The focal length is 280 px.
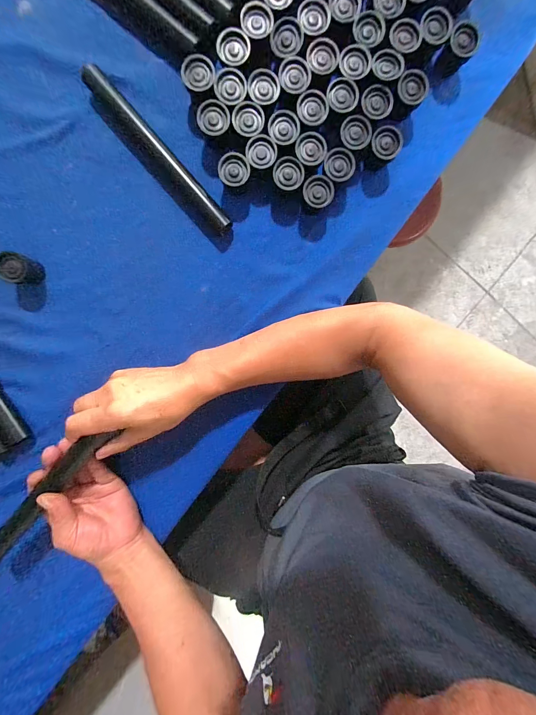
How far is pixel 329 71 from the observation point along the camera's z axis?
296mm

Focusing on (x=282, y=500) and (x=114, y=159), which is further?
(x=282, y=500)

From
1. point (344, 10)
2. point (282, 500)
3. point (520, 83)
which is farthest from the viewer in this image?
point (520, 83)

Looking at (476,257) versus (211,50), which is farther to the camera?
(476,257)

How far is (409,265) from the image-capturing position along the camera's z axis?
3.279ft

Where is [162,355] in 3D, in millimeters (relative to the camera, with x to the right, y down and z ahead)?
(-140, -4, 370)

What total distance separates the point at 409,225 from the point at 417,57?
0.576 meters

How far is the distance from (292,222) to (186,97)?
0.612ft

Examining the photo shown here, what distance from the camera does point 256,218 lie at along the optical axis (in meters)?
0.346

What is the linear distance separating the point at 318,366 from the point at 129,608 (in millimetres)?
358

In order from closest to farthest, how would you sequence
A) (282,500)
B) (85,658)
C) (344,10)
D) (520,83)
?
(344,10) → (282,500) → (520,83) → (85,658)

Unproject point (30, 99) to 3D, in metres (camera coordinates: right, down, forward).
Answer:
(-0.274, -0.299, 0.316)

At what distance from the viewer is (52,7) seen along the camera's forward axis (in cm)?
30.3

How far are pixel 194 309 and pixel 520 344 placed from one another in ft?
4.284

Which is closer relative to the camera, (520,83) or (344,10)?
(344,10)

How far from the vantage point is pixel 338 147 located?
0.306 metres

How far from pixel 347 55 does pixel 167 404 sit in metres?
0.421

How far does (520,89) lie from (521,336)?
0.839 metres

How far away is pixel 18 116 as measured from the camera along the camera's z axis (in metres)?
0.318

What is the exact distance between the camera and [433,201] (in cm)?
76.2

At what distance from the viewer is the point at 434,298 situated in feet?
3.454

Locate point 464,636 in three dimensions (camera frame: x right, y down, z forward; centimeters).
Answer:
(10.9, 15.4, 15.9)

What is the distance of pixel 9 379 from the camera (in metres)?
0.353
